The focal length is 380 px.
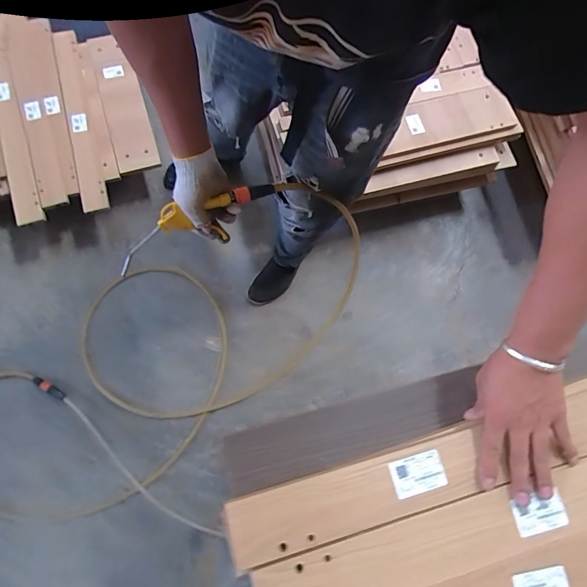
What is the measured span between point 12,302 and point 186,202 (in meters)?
0.873

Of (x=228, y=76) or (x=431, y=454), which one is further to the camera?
(x=228, y=76)

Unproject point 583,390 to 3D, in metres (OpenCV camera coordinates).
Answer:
(0.375, 0.126, 0.494)

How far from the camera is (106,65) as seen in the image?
3.952 feet

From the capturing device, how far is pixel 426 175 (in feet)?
3.455

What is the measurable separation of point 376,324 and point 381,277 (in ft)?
0.518

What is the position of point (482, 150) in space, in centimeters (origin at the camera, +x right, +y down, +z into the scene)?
(53.9, -40.9, 109.1)

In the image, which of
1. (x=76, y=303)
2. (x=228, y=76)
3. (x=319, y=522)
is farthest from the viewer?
(x=76, y=303)

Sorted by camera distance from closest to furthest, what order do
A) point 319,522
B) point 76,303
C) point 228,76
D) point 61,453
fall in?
1. point 319,522
2. point 228,76
3. point 61,453
4. point 76,303

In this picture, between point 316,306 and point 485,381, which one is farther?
point 316,306

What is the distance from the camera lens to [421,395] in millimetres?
516

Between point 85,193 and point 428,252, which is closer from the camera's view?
point 85,193

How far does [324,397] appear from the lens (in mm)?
1100

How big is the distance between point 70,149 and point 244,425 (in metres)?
0.936

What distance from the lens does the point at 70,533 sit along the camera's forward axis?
38.01 inches

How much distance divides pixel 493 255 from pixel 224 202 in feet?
3.240

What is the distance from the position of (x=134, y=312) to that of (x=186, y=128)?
2.418 ft

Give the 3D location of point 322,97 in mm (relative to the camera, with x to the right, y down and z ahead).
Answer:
(43, -296, 578)

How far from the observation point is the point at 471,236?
1270mm

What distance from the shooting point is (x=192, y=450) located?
106.0cm

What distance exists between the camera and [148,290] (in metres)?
1.172

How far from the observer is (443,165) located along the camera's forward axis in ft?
3.489

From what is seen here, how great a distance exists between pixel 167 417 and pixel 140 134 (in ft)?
2.779
